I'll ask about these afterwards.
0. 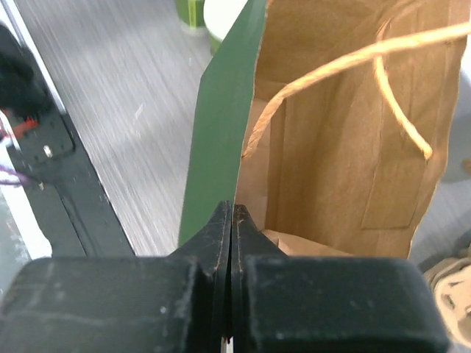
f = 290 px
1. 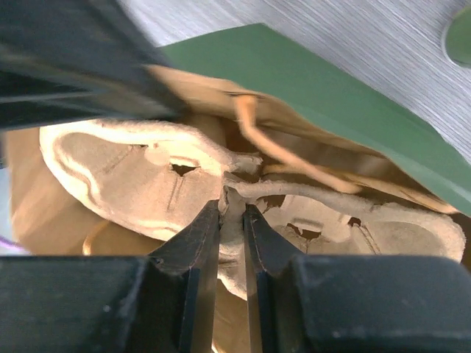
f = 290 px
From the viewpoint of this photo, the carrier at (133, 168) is 180 millimeters away.
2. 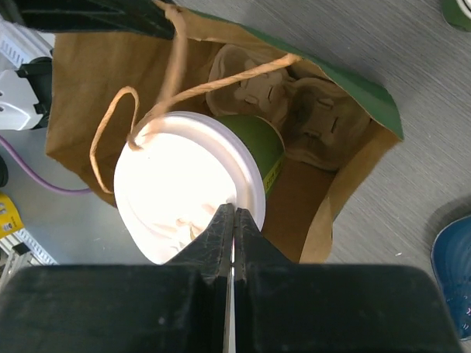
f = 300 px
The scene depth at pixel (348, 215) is 425 millimeters.
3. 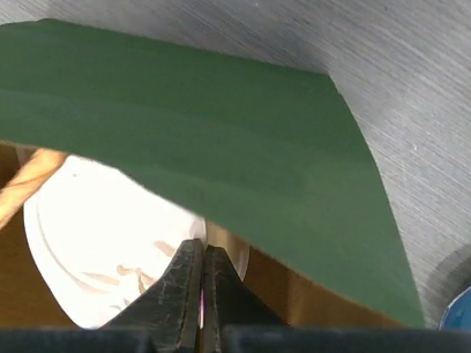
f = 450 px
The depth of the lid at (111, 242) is 159 millimeters.
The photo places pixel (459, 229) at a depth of 337 millimeters.
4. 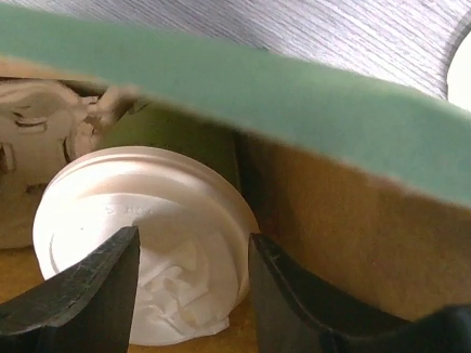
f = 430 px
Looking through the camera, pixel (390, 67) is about 275 millimeters away.
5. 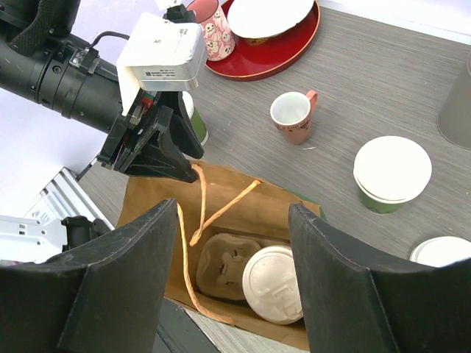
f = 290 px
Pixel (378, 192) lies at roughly 361 millimeters from the camera.
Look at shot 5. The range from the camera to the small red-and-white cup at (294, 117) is 508 millimeters.
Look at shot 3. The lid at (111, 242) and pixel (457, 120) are 254 millimeters apart.
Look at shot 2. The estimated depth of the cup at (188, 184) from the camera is 152 millimeters.
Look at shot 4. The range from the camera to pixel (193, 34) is 265 millimeters.
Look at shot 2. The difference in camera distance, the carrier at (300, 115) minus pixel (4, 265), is -370 millimeters.
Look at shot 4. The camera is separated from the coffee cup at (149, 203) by 142 millimeters.
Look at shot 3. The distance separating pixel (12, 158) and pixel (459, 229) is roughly 325 millimeters.
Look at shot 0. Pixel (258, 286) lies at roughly 34 millimeters from the camera.
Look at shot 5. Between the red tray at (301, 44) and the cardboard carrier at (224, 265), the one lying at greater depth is the red tray.
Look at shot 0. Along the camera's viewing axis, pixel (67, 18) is 487 millimeters out.
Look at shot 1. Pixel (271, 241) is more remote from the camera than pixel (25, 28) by 42 millimeters.
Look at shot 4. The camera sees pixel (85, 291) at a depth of 87 millimeters.
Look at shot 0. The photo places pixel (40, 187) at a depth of 425 millimeters.
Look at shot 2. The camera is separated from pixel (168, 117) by 146 millimeters.
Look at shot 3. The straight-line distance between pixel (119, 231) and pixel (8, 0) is 255 millimeters.
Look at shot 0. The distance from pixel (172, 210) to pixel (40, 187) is 198 millimeters.
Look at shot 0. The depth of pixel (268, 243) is 91 millimeters.
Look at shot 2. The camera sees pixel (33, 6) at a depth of 139 millimeters.
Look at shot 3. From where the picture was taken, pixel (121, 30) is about 321 millimeters away.
